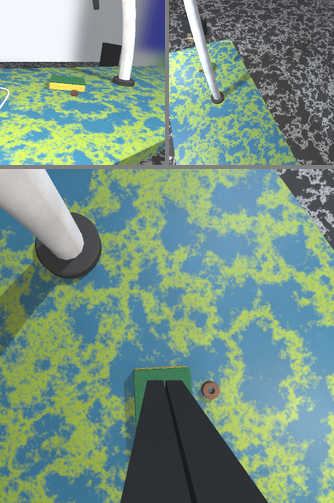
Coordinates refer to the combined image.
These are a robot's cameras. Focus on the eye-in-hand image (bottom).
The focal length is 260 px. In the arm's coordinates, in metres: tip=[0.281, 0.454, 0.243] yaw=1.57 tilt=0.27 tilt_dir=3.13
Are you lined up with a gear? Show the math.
Gear: at (214, 390)
Going straight down, the gripper lands at: (146, 359)
Offset right in the picture ≈ 0.090 m
Offset up in the picture ≈ -0.040 m
Picture right, in the arm's axes = (cos(yaw), sin(yaw)) = (cos(1.57), sin(1.57)) = (0.001, 1.000)
Picture up, in the arm's axes = (-sin(yaw), cos(yaw)) = (-1.000, 0.001)
Move = offset right × picture right + offset up × picture up = 0.090 × (0.001, 1.000) + (-0.040) × (-1.000, 0.001) = (0.040, 0.090) m
New position = tip + move = (0.281, 0.454) + (0.040, 0.090) = (0.321, 0.544) m
Length of the move = √(0.040² + 0.090²) = 0.098 m
Lined up (within 0.02 m)? 0.098 ≥ 0.02, so no
